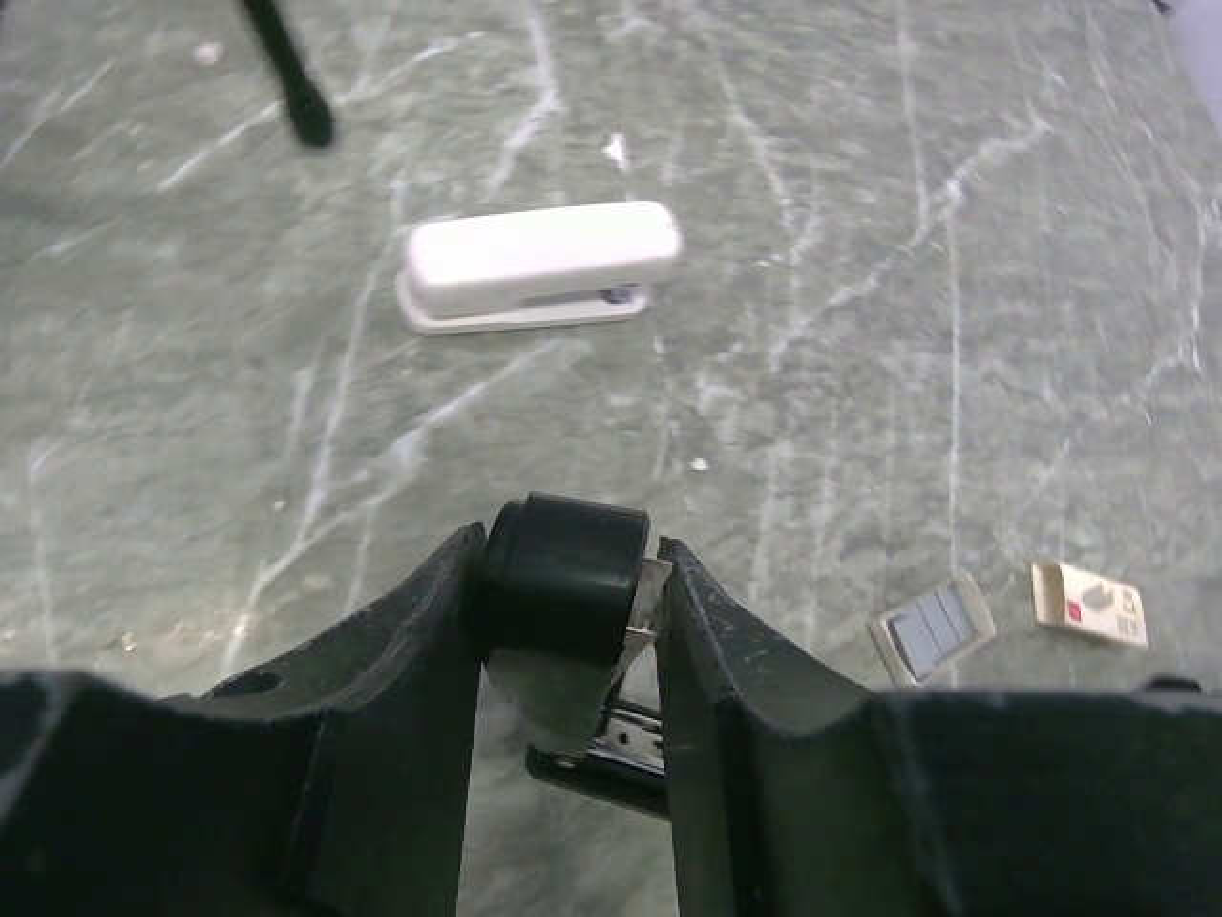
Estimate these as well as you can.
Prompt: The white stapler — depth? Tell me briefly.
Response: 10.7 in from the camera.

